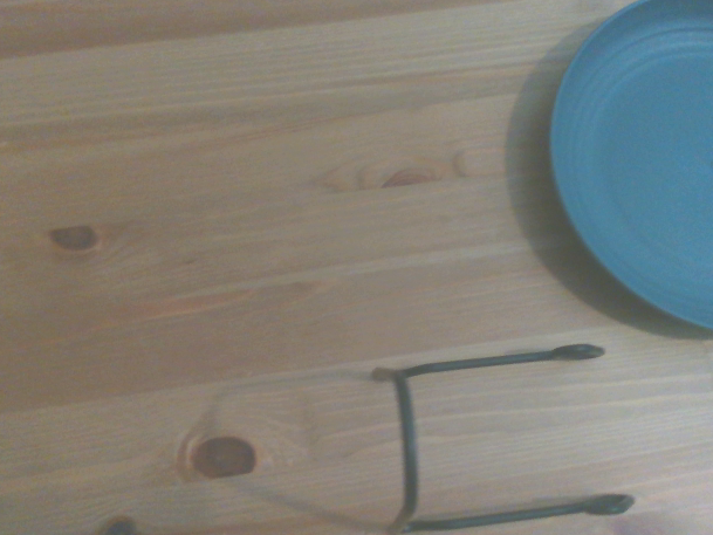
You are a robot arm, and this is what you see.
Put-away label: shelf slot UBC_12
**Question:** Give the depth of the plate @ (659, 158) relative to the camera. Tell me briefly.
**Answer:** Looks like 0.397 m.

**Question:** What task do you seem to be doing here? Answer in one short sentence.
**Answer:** I seem to be setting a blue plate on a dark wire stand.

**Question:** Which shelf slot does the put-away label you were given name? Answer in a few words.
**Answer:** UBC_12

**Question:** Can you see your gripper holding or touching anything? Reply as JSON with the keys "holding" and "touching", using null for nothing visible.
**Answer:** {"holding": null, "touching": null}

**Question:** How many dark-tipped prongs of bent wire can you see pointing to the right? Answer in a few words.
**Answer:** Two prongs.

**Question:** Tell me how far into the scene the stand @ (410, 452) sits, measured from the camera. Tell me briefly.
**Answer:** Close to 0.356 m.

